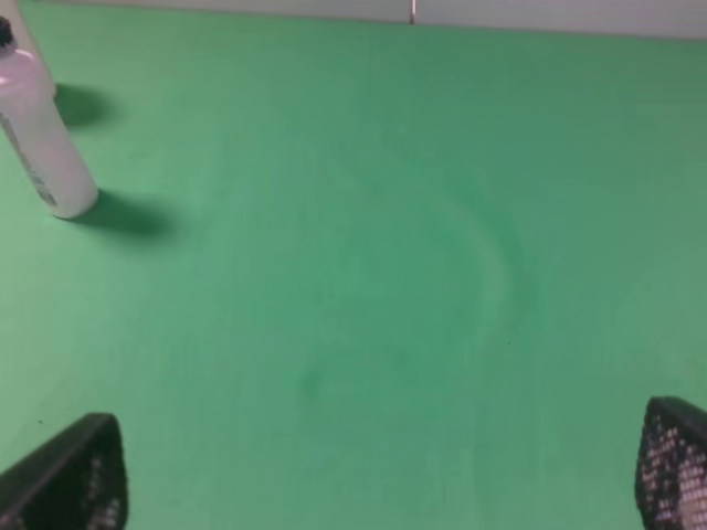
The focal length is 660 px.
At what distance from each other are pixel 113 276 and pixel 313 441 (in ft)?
0.643

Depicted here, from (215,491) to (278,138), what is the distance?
1.016ft

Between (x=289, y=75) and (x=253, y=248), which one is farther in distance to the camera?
(x=289, y=75)

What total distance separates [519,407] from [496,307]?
7.5 cm

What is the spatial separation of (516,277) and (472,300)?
0.038 metres

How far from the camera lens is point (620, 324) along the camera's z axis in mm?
432

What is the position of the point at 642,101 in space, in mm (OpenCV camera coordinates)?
(254, -147, 587)

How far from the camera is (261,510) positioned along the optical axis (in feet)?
1.189

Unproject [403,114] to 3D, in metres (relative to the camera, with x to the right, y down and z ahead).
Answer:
(0.047, -0.137, 0.587)

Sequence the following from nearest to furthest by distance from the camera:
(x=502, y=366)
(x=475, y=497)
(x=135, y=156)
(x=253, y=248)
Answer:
(x=475, y=497)
(x=502, y=366)
(x=253, y=248)
(x=135, y=156)

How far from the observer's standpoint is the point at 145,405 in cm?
40.7

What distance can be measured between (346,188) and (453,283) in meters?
0.124

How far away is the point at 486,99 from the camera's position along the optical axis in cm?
59.6

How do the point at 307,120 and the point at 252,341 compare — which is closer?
the point at 252,341

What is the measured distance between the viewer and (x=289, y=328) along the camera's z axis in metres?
0.439

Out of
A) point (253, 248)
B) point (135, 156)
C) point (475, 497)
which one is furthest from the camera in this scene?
point (135, 156)

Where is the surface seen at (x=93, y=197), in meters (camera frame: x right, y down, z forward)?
(-0.199, -0.056, 0.519)

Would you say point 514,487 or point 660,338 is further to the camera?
point 660,338

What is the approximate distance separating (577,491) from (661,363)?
0.343 ft

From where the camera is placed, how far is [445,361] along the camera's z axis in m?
0.418

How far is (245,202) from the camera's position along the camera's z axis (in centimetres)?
52.0

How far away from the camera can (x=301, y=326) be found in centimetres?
44.0

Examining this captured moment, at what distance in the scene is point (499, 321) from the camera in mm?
437
